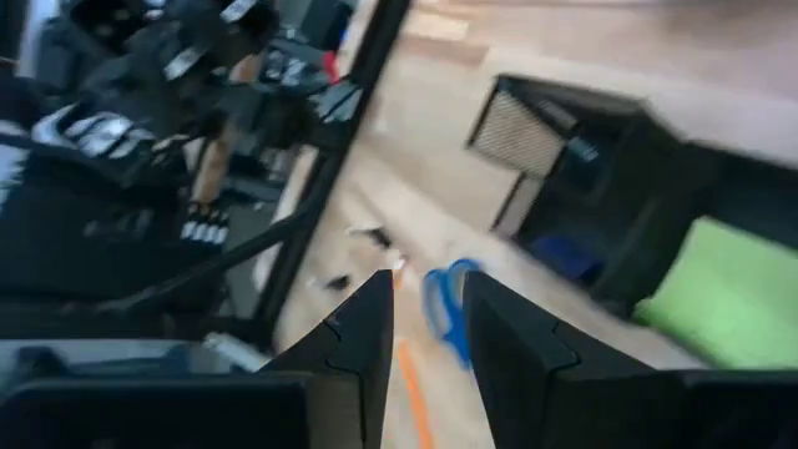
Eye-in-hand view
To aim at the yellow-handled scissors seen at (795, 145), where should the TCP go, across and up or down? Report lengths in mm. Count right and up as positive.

can't see any yellow-handled scissors

